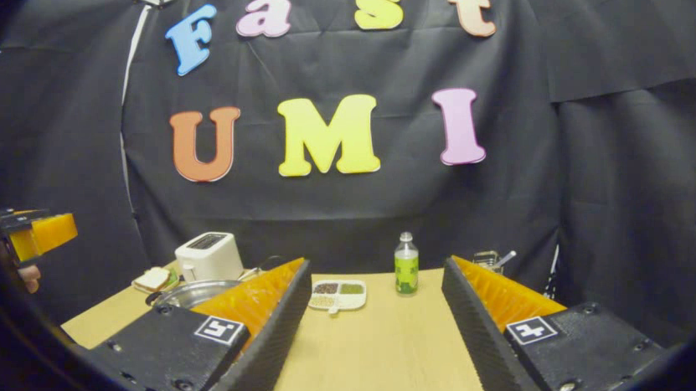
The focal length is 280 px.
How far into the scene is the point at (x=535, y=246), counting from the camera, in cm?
Around 89.8 cm.
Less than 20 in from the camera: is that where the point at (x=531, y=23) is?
no
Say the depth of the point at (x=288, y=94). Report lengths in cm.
Depth: 92.3 cm.
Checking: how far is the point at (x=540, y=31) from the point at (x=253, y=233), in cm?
My estimate is 153.9 cm.
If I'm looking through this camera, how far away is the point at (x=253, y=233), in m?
The point at (x=253, y=233) sits about 0.990 m away.
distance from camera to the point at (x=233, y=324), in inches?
I'd say 3.2 in.
